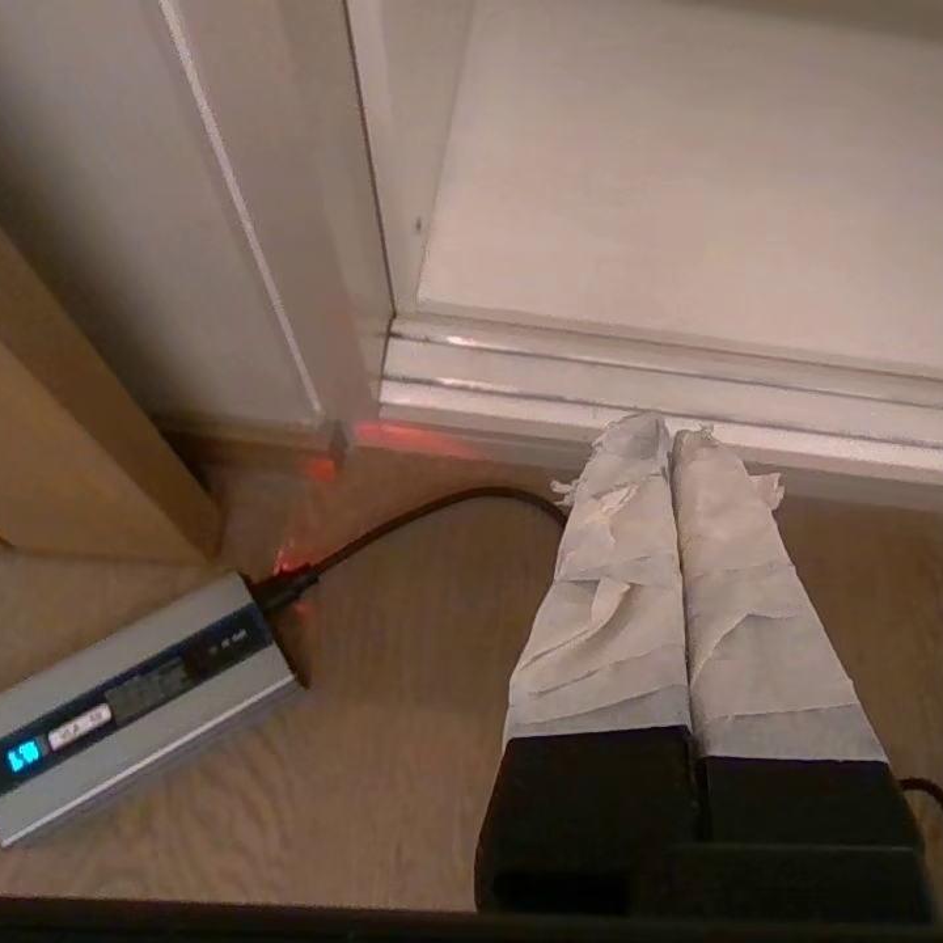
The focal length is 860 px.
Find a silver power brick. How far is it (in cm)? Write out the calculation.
Location: (118, 701)
Endpoints: (88, 649), (150, 768)
Span in the image = sqrt((150 - 88)^2 + (768 - 649)^2) = 134 px
Physical span ≈ 10.0 cm
Depth = focal length * physical span / span in the image = 860 * 10.0 / 134 = 64.2 cm
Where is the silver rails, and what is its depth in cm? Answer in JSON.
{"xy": [786, 405], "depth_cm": 74.2}
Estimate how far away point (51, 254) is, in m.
0.495
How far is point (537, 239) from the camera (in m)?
0.774
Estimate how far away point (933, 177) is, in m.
0.857
